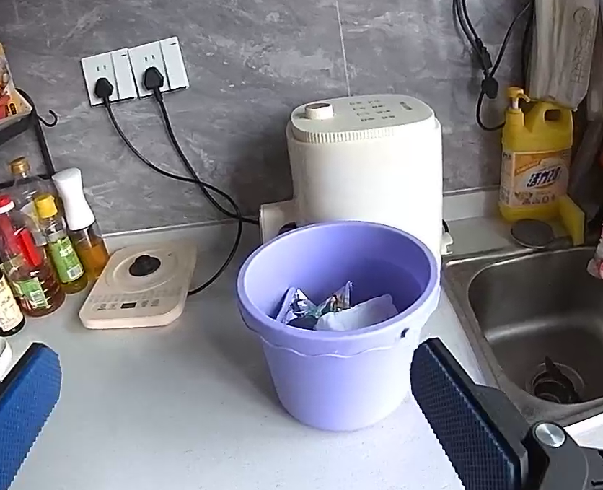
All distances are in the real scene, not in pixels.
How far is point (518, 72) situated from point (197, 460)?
30.46 inches

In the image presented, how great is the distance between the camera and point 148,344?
59.7cm

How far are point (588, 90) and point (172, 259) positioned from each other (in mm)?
801

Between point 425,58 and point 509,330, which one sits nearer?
point 425,58

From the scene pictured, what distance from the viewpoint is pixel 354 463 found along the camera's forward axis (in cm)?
41.1

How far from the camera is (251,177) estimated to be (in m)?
0.765

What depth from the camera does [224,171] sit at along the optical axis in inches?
29.81

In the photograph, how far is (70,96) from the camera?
0.663 metres

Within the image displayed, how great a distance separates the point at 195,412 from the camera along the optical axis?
0.486 meters

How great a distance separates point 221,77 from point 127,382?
489 millimetres

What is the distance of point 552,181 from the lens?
0.706 metres

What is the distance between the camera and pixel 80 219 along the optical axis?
70.7cm

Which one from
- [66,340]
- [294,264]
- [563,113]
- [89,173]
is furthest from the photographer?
[89,173]

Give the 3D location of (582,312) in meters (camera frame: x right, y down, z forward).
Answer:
(0.537, 0.133, 0.710)

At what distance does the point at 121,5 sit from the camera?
0.596 meters

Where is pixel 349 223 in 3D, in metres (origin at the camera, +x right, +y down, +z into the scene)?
(0.055, -0.024, 0.505)

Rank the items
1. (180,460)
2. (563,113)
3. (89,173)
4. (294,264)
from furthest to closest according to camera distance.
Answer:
(89,173) → (563,113) → (294,264) → (180,460)

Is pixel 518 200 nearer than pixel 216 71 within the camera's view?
No

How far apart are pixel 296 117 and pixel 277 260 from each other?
0.215 m

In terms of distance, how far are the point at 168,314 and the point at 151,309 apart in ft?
0.096

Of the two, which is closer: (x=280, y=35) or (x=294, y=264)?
(x=294, y=264)

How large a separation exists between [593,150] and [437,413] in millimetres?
842

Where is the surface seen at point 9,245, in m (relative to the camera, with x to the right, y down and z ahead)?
(-0.473, 0.006, 0.610)
